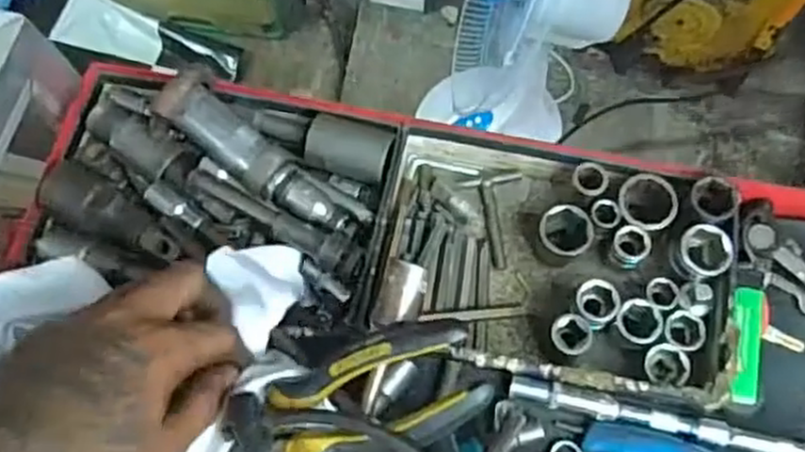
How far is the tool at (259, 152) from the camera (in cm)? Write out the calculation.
Edge pixels: (166, 83), (352, 234)
Real size across the view ≈ 14.9 cm
Size in the image = √((352 − 166)² + (234 − 83)²) = 240 px
Focal length ≈ 730 px
Distance from the camera = focal length × real size ÷ size in the image = 730 × 14.9 ÷ 240 = 45.3 cm
